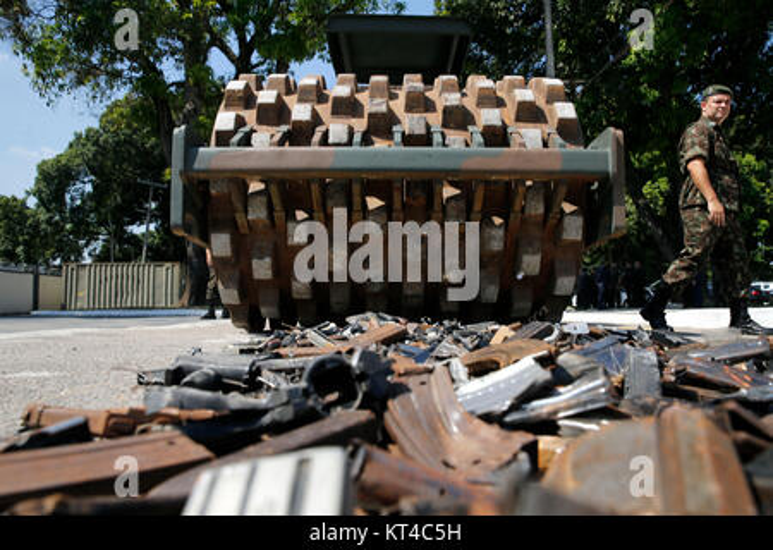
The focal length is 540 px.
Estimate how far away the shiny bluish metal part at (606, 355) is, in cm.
192.6
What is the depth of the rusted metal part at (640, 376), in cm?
161.8
